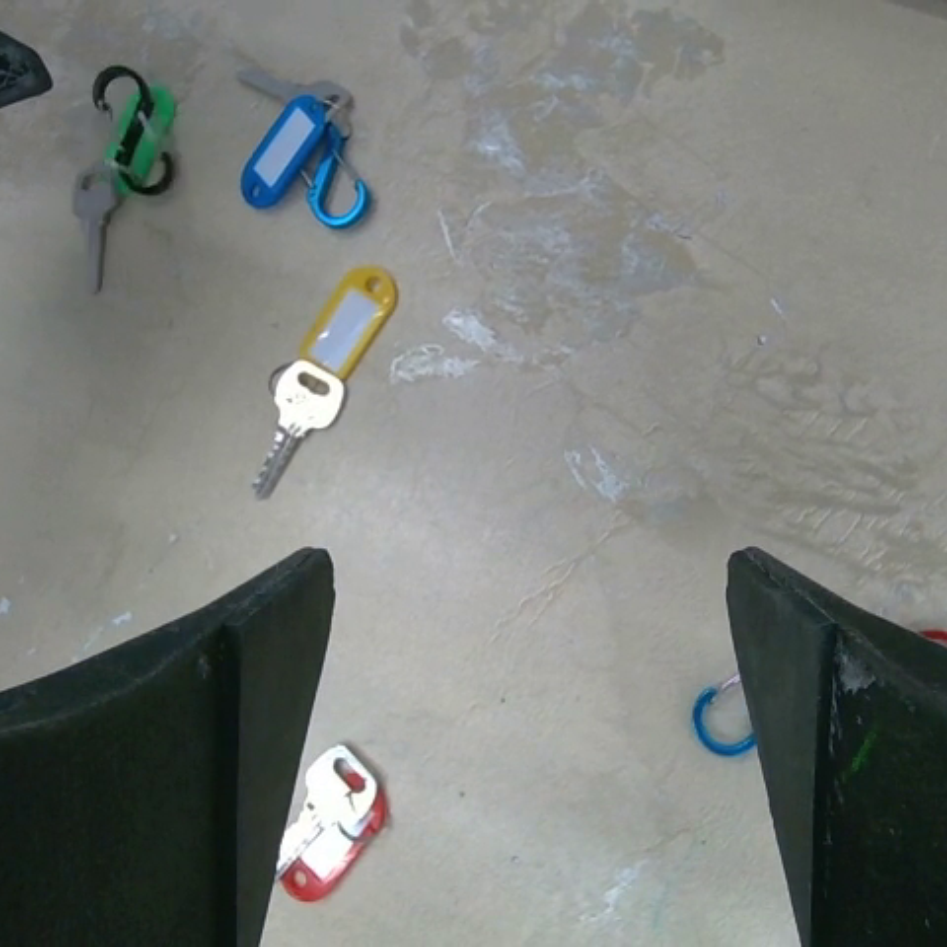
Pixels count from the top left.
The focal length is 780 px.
(1) To tow the blue-tagged key at pixel (x=281, y=156) toward the nearer side edge of the picture, do you pull it right?
A: yes
B: no
Solution: B: no
(2) If a left-to-right scan line sweeps across the photo, does it pass the gripper before or after the blue-tagged key at pixel (x=281, y=156)?
A: before
B: after
Solution: B: after
